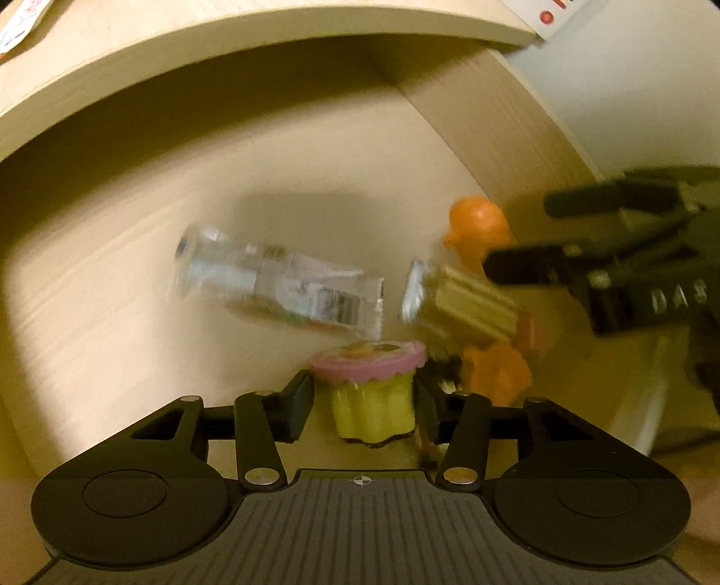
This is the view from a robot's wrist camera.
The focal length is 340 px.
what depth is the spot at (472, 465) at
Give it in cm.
6.4 cm
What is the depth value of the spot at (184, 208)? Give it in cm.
15.0 cm
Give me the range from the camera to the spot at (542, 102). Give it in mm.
181 mm
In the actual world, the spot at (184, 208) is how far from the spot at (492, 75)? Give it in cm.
21.7 cm
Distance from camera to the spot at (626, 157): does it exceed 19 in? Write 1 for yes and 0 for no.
0
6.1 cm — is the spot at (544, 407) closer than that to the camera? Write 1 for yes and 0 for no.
0
